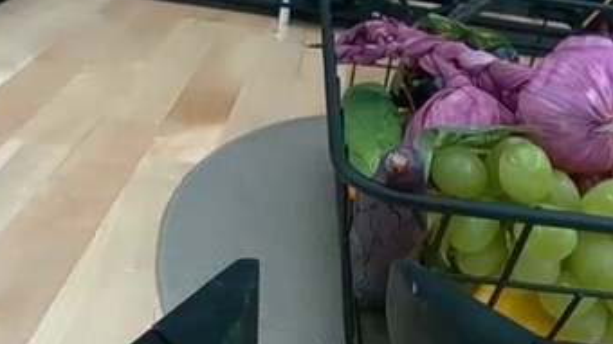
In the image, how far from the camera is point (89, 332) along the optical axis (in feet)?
0.898

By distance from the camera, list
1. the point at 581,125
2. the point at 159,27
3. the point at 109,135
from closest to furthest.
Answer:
the point at 581,125, the point at 109,135, the point at 159,27

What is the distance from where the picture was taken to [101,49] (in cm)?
57.7

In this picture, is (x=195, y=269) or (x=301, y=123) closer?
(x=195, y=269)

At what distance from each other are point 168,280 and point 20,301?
7.5 centimetres

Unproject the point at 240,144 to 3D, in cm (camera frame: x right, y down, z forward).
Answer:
(-5.1, -2.1, 44.8)

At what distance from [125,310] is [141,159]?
0.150m

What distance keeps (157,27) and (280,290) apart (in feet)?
1.426

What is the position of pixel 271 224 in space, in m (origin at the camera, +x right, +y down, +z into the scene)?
(-0.023, 0.033, 0.368)

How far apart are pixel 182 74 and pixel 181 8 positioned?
0.672 ft

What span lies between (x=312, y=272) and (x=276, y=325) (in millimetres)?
47

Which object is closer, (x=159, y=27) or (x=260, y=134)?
(x=260, y=134)

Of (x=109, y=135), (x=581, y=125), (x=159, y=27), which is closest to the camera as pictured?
(x=581, y=125)

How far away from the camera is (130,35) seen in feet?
2.044

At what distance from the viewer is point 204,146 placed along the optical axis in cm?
44.0

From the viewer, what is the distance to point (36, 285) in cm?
29.5

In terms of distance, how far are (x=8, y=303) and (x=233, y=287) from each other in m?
0.243

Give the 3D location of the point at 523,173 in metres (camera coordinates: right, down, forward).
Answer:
(0.086, 0.001, 0.236)

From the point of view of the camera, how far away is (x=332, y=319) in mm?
304

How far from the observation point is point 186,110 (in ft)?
1.590

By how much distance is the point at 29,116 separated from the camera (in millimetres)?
442

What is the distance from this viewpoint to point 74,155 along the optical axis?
40.6cm
